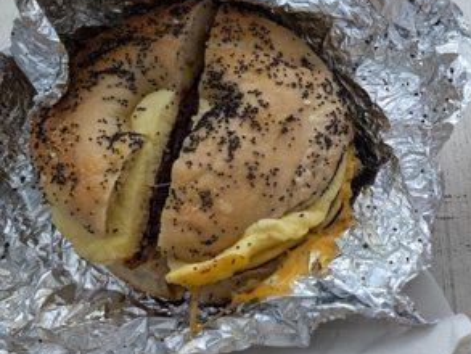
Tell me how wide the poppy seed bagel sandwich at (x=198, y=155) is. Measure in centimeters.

Best guess: 11 centimeters.

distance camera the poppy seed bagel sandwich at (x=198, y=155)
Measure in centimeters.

It's about 48 centimeters away.

